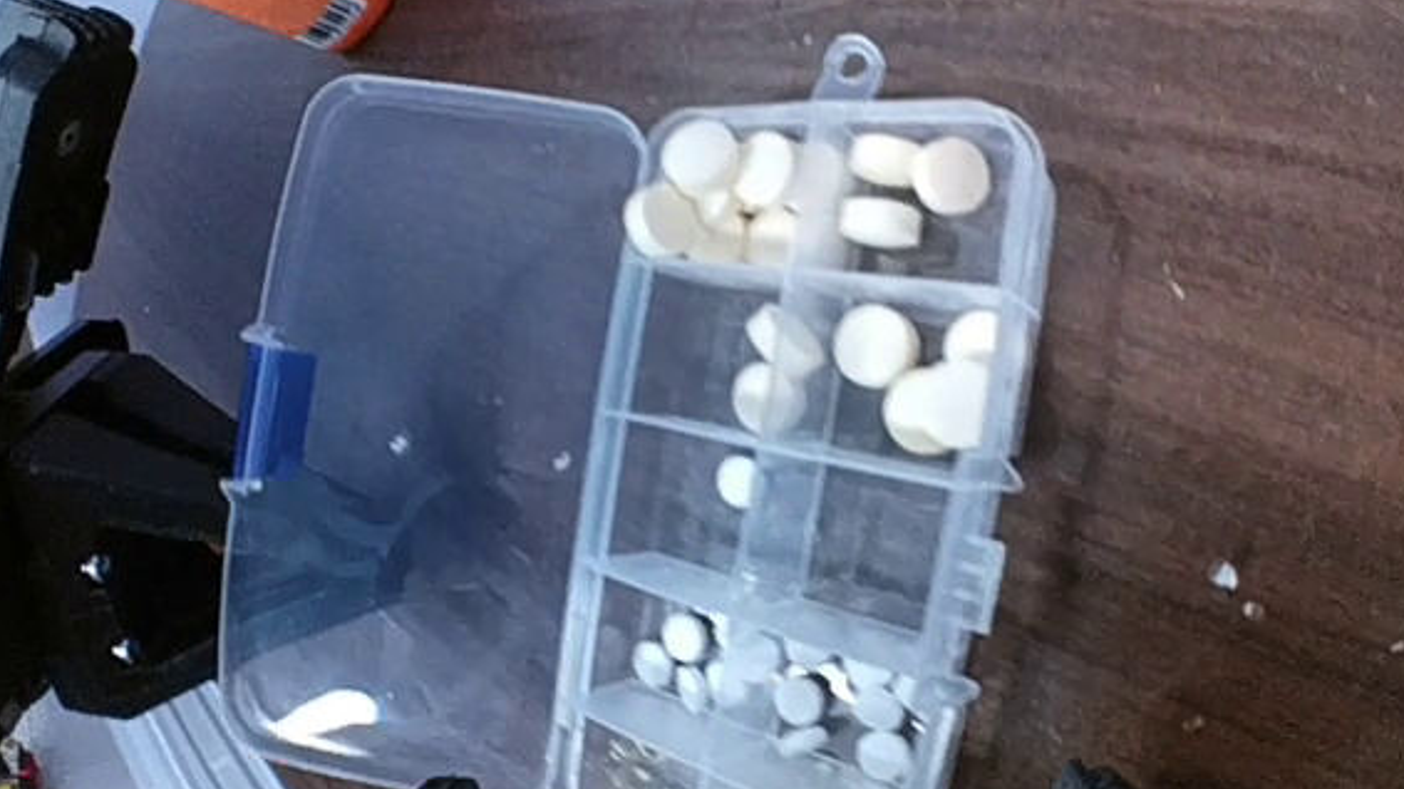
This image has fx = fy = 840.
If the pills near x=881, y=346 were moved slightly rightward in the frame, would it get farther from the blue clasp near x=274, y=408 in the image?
yes
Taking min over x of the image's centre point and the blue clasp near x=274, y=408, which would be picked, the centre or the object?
the object
